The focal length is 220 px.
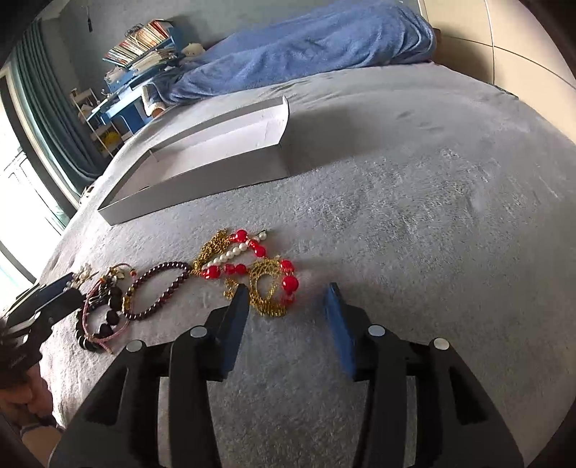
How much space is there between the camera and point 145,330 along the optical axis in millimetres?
134

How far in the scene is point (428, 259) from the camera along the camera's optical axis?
0.376 ft

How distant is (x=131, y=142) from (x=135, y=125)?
134.2 centimetres

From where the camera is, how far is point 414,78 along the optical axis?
0.410 m

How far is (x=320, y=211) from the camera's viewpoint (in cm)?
16.8

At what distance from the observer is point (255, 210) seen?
192 mm

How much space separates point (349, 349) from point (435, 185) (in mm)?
155

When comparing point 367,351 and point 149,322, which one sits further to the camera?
point 149,322

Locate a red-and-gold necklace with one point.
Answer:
[259, 274]

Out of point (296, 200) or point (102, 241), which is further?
point (102, 241)

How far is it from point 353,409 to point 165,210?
269mm

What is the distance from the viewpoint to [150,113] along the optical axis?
0.840 metres

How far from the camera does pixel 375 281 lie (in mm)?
117

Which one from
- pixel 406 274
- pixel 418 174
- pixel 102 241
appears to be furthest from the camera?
pixel 102 241

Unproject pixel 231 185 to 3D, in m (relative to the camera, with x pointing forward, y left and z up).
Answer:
(0.219, 0.055, 0.052)

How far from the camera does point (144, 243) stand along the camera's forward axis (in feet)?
0.691

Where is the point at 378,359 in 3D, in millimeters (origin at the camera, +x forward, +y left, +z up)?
(60, -31, -41)

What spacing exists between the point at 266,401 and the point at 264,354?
2.7 cm
